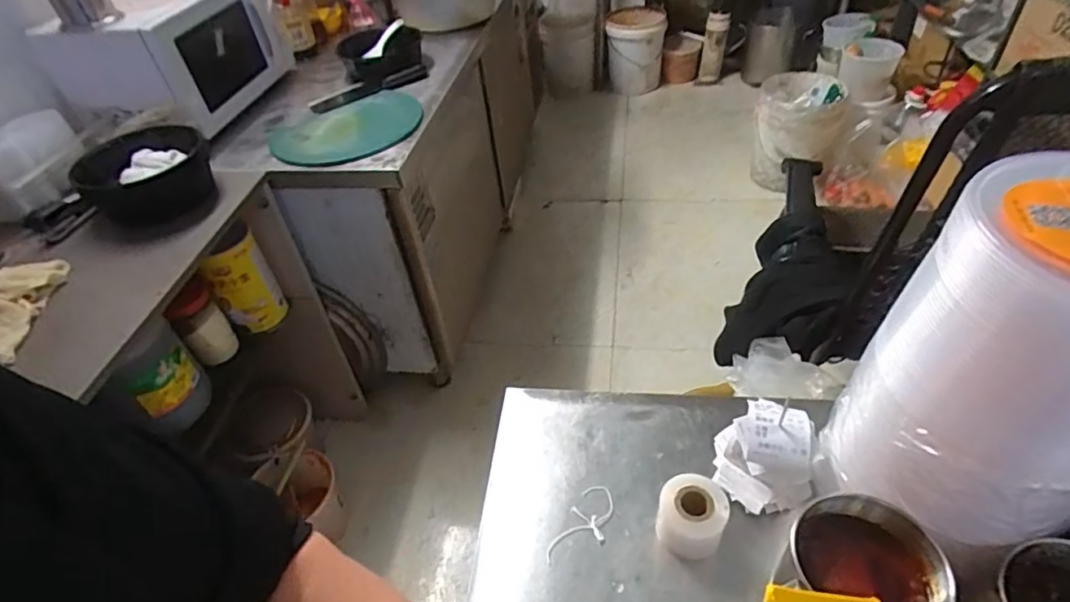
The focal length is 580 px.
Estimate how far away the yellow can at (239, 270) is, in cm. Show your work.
Edges: (222, 238), (274, 329)
Actual size ≈ 22.8 cm
Size in the image = sqrt((274 - 222)^2 + (329 - 238)^2) = 105 px
Distance = focal length * actual size / size in the image = 580 * 22.8 / 105 = 125.9 cm
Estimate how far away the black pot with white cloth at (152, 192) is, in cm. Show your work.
Edges: (68, 175), (213, 175)
Actual size ≈ 28.8 cm
Size in the image = 213 - 68 = 145 px
Distance = focal length * actual size / size in the image = 580 * 28.8 / 145 = 115.2 cm
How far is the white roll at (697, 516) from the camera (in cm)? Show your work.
Edges: (692, 473), (692, 560)
Actual size ≈ 8.5 cm
Size in the image = 560 - 473 = 87 px
Distance = focal length * actual size / size in the image = 580 * 8.5 / 87 = 56.7 cm
